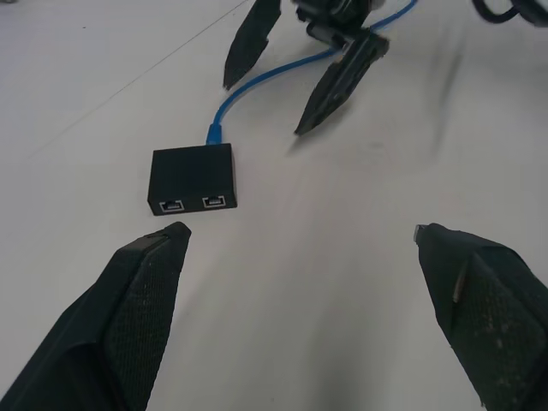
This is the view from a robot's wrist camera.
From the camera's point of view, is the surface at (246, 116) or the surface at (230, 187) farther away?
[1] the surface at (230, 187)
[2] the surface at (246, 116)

[2] the surface at (246, 116)

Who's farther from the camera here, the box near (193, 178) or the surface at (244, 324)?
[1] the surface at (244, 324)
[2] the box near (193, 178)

[2] the box near (193, 178)

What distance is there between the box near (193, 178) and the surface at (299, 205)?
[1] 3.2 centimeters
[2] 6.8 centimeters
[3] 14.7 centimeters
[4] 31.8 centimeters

[2] 6.8 centimeters

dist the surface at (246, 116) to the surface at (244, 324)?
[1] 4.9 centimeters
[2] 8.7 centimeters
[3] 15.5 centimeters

[3] 15.5 centimeters

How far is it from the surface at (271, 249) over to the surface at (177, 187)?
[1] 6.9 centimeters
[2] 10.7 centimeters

[1] 6.9 centimeters

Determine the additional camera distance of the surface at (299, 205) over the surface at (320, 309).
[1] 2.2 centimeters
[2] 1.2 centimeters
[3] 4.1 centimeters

[3] 4.1 centimeters

